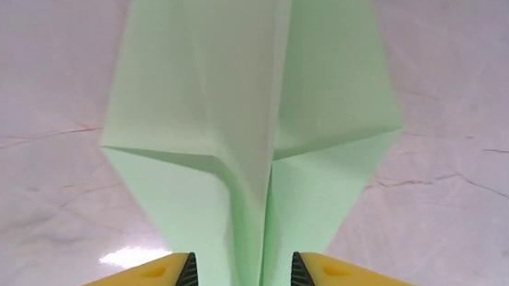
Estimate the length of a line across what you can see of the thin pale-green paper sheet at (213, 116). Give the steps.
Actual size ≈ 12.5 cm
Edge pixels: (112, 96), (384, 151)
Size in the image = √((384 - 112)² + (151 - 96)²) = 278 px
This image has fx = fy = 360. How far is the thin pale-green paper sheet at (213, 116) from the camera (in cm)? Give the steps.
Distance = focal length × actual size / size in the image = 360 × 12.5 / 278 = 16.2 cm
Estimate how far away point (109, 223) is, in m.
0.169
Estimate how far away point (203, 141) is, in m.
0.163
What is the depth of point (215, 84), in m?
0.159
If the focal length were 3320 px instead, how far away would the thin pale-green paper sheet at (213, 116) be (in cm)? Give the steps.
Distance = focal length × actual size / size in the image = 3320 × 12.5 / 278 = 149.3 cm
